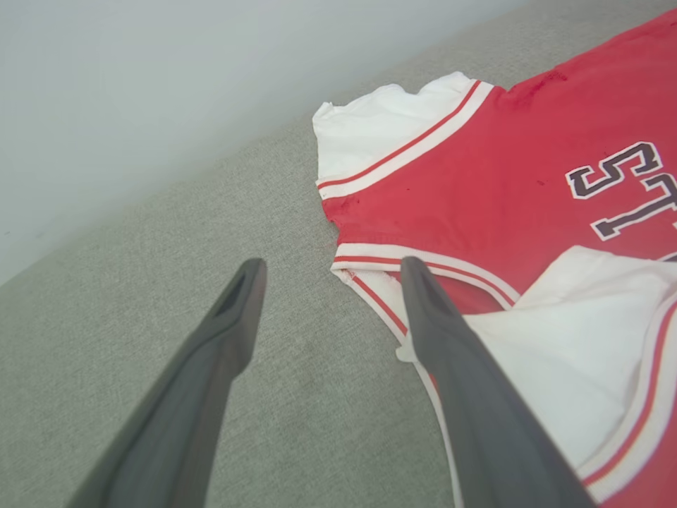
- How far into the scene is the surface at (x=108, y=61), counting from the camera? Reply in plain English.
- Measured from the camera, the surface at (x=108, y=61) is 0.378 m away.
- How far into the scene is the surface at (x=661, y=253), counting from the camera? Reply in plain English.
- Measured from the camera, the surface at (x=661, y=253) is 0.189 m away.
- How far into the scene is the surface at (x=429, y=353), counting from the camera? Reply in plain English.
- Measured from the camera, the surface at (x=429, y=353) is 0.081 m away.
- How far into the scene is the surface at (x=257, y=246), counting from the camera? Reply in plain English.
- Measured from the camera, the surface at (x=257, y=246) is 0.264 m away.
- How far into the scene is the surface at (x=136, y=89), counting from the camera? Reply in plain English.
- Measured from the camera, the surface at (x=136, y=89) is 0.412 m away.
